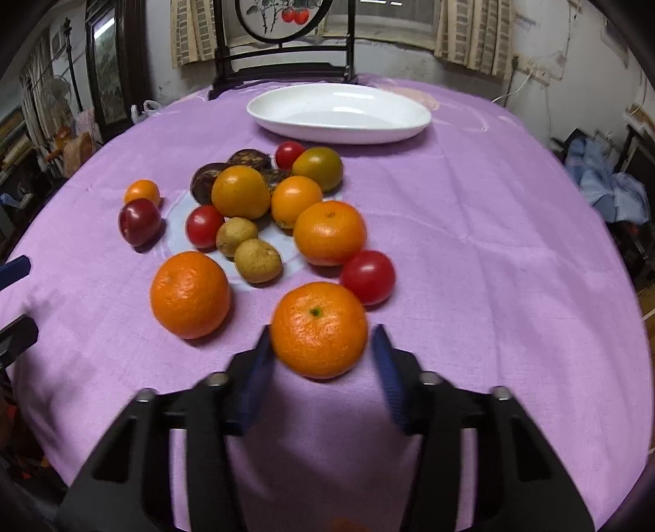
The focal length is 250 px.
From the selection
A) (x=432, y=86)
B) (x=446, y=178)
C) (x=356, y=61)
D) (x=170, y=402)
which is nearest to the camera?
(x=170, y=402)

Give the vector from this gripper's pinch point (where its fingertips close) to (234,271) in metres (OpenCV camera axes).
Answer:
(-0.058, -0.034, 0.023)

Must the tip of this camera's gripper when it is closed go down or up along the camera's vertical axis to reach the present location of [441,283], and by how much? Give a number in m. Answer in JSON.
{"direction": "up", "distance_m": 0.027}

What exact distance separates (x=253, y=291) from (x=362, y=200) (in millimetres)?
111

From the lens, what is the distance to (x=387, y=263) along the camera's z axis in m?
0.12

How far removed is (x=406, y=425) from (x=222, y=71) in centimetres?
75.5

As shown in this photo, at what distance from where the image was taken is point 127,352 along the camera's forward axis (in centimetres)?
11.0

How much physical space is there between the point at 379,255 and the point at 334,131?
0.16 metres

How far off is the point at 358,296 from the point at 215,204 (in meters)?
0.11

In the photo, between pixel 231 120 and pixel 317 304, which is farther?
pixel 231 120

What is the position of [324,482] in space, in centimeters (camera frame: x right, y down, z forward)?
(0.0, 9.1, 7.7)

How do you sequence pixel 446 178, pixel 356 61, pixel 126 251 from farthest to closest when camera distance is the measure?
pixel 356 61 → pixel 446 178 → pixel 126 251

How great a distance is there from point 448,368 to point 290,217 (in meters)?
0.13

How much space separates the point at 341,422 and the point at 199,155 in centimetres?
30.8

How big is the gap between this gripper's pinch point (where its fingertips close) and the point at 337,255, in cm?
4.3

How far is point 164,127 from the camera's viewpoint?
350mm

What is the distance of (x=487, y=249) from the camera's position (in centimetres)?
15.9

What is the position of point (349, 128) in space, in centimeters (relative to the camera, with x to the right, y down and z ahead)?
(2.4, -13.2, 21.4)

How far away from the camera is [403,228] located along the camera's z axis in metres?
0.17

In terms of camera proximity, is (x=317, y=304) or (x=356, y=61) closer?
(x=317, y=304)

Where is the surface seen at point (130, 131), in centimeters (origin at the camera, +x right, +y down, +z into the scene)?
(-41.7, -29.2, 36.1)

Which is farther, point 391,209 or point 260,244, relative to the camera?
point 391,209

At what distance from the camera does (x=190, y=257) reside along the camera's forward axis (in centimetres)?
11.2

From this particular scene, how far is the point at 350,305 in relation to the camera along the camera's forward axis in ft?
0.34

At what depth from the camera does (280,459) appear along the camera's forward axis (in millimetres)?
84

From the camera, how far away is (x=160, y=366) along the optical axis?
0.356ft

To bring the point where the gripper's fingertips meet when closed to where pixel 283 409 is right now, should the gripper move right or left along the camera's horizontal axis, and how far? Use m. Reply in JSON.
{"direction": "left", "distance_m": 0.020}
